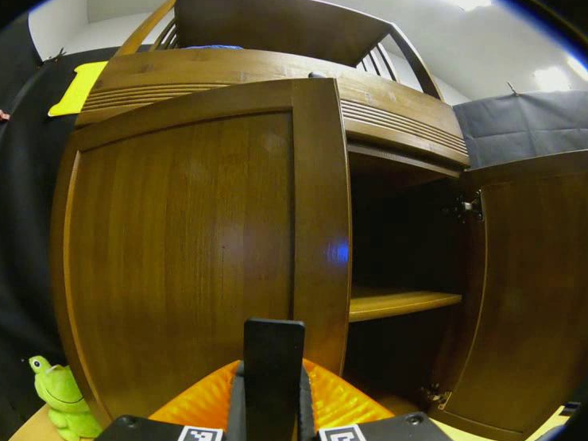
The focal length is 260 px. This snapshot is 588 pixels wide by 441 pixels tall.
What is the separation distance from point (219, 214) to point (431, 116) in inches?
14.82

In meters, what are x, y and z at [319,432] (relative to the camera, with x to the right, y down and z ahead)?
(0.012, 0.080, 0.056)

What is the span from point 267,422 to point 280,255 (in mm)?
112

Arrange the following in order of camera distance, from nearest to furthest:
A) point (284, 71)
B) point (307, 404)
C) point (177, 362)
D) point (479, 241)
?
point (307, 404) < point (177, 362) < point (284, 71) < point (479, 241)

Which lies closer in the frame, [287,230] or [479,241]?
[287,230]

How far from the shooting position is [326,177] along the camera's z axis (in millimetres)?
151

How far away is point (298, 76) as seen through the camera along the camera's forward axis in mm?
276

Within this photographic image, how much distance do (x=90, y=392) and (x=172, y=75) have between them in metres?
0.422

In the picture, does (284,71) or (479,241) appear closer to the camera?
(284,71)

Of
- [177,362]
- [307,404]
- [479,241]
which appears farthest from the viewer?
[479,241]

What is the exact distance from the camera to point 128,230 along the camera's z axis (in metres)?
0.162

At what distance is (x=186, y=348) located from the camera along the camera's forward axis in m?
0.146

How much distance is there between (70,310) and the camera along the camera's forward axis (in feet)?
0.500

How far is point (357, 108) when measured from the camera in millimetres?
288

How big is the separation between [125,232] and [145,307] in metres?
0.067

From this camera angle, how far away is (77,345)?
0.483ft

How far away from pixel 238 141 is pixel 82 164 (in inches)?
6.37

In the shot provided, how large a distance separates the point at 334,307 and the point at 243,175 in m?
0.106

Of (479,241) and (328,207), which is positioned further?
(479,241)

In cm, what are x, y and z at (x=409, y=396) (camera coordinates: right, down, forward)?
(27.6, 42.7, 39.1)

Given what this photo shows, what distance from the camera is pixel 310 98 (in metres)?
0.162

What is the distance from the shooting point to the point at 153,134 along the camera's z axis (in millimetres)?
167

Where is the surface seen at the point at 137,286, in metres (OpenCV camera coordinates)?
(-0.115, 0.054, 0.156)
